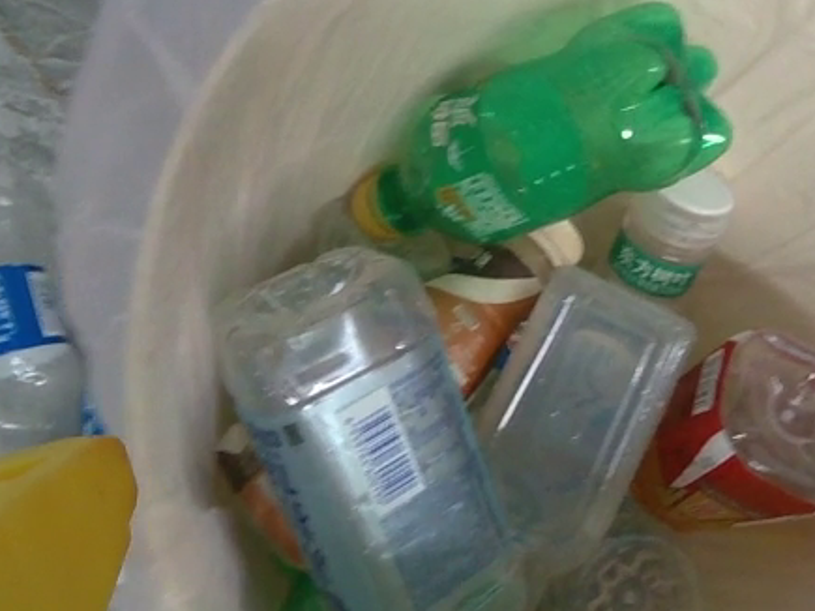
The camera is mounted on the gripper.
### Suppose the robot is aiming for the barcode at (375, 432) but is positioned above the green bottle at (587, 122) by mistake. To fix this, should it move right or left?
left

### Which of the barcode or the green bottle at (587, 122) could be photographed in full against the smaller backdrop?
the barcode

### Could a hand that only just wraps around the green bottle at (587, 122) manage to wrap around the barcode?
yes

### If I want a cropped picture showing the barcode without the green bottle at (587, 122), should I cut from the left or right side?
right

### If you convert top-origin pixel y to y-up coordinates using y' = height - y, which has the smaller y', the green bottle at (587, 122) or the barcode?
the barcode

